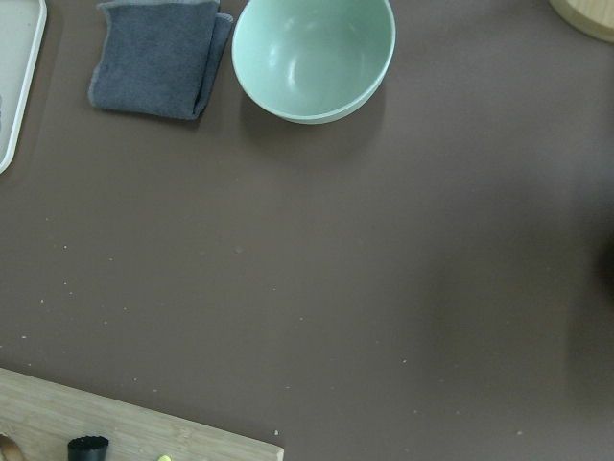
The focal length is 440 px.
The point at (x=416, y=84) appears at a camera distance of 39.2 cm.
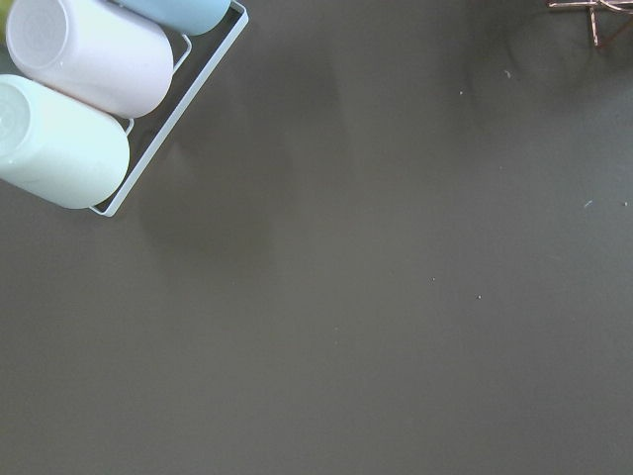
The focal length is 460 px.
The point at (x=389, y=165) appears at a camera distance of 41.3 cm.
